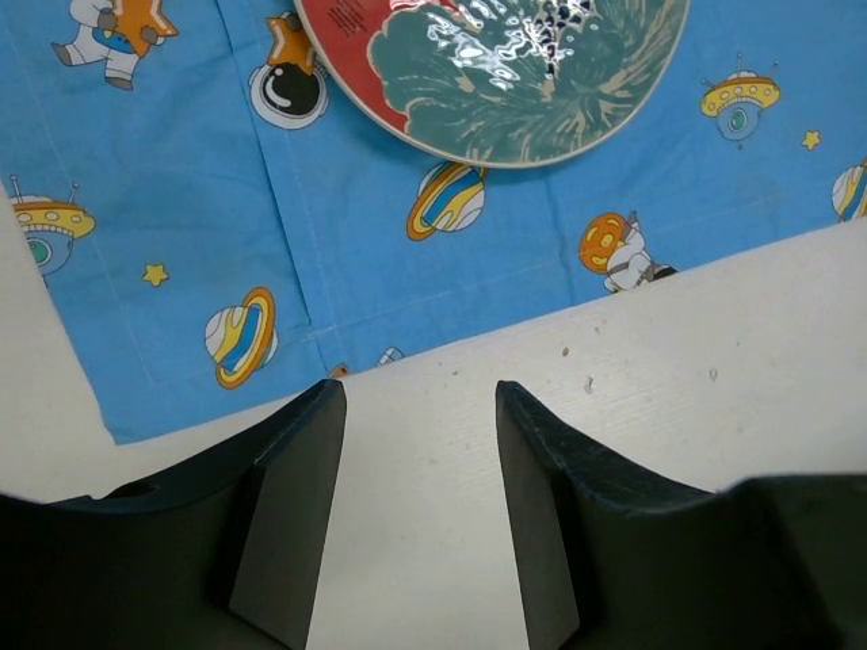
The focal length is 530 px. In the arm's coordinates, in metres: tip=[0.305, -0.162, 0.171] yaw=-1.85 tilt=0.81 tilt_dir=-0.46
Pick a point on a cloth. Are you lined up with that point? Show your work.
Cloth: pixel (248, 247)
Where the gripper would land if it went straight down: (376, 334)
Gap right in the image ≈ -0.067 m
Gap up in the image ≈ 0.049 m
Image right, in the arm's axes = (cos(yaw), sin(yaw)) = (cos(-1.85), sin(-1.85)) = (-0.276, -0.961)
Image up, in the arm's axes = (-sin(yaw), cos(yaw)) = (0.961, -0.276)
Move = gap right × image right + gap up × image up = -0.067 × (-0.276, -0.961) + 0.049 × (0.961, -0.276) = (0.066, 0.051) m
Goal = tip + move = (0.305, -0.162) + (0.066, 0.051) = (0.371, -0.111) m
Distance to move = √(0.066² + 0.051²) = 0.083 m
Lined up (within 0.02 m)? 0.083 ≥ 0.02, so no
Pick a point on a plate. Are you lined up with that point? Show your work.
Plate: pixel (482, 81)
Where the gripper would land if it went straight down: (376, 334)
Gap right in the image ≈ 0.058 m
Gap up in the image ≈ 0.137 m
Image right, in the arm's axes = (cos(yaw), sin(yaw)) = (cos(-1.85), sin(-1.85)) = (-0.276, -0.961)
Image up, in the arm's axes = (-sin(yaw), cos(yaw)) = (0.961, -0.276)
Move = gap right × image right + gap up × image up = 0.058 × (-0.276, -0.961) + 0.137 × (0.961, -0.276) = (0.116, -0.094) m
Goal = tip + move = (0.305, -0.162) + (0.116, -0.094) = (0.421, -0.256) m
Distance to move = √(0.116² + (-0.094)²) = 0.149 m
Lined up (within 0.02 m)? 0.149 ≥ 0.02, so no
